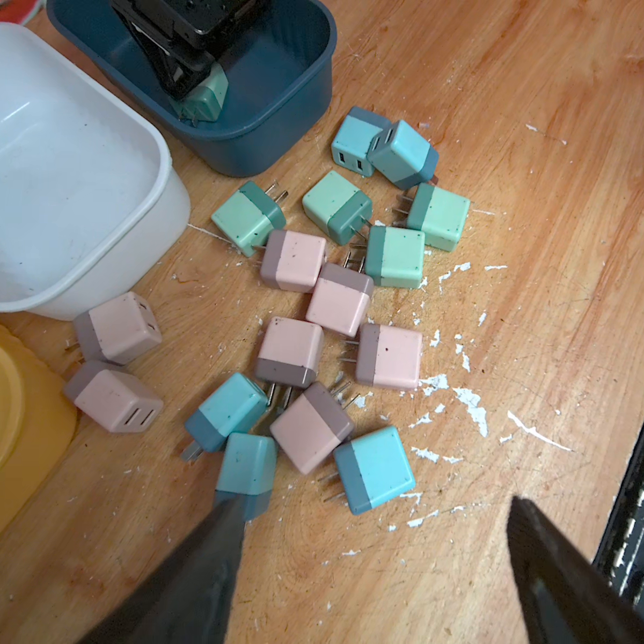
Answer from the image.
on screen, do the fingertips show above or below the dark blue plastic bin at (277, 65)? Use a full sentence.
The fingertips appear below the dark blue plastic bin at (277, 65) in the picture.
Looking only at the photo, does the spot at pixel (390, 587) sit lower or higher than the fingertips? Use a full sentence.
The spot at pixel (390, 587) is lower in the photo.
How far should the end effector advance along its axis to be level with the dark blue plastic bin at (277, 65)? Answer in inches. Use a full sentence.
Only counting the approach direction, the dark blue plastic bin at (277, 65) is forward of the fingertip plane by 14.8 inches.
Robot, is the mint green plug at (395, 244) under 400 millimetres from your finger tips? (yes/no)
yes
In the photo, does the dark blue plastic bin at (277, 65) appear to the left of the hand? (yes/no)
yes
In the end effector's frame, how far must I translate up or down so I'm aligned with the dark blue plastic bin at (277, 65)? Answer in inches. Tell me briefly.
You'd move 5.2 inches up.
